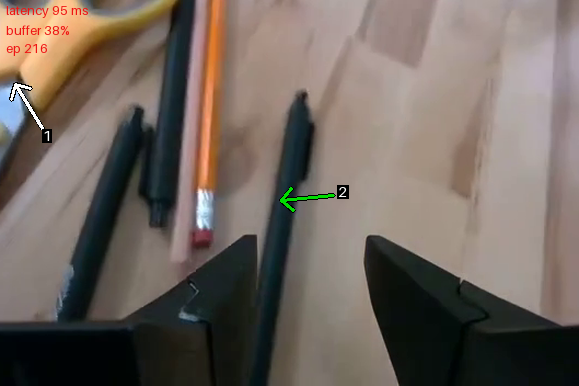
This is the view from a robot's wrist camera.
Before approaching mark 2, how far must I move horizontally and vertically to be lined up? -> 0.012 meters left, 0.001 meters up.
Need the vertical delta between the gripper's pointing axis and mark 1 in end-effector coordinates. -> 0.048 meters up.
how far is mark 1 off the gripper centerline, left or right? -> 0.114 meters left.
